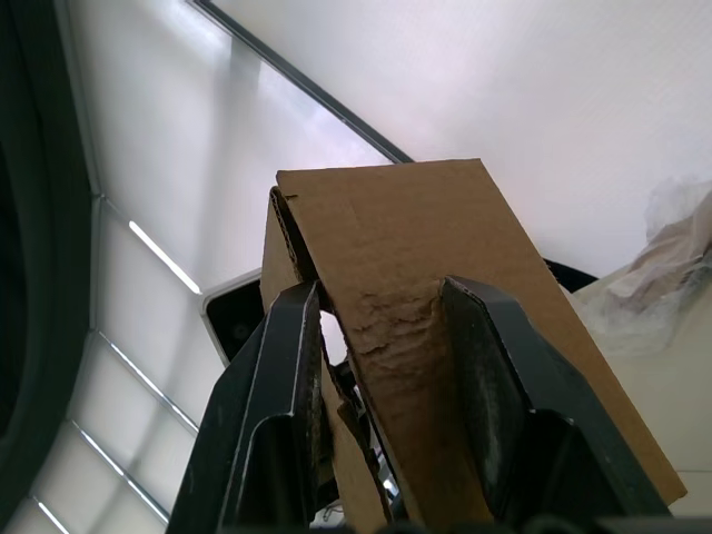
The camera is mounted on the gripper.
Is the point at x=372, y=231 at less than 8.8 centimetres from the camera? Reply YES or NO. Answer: NO.
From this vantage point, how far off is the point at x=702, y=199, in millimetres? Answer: 492 millimetres.
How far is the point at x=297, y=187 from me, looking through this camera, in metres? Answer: 0.116 metres.
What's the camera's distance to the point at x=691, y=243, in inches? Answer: 18.1 inches.
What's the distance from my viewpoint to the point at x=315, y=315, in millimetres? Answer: 84 millimetres.
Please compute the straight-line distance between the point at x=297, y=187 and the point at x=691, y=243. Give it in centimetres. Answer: 50.9 centimetres.
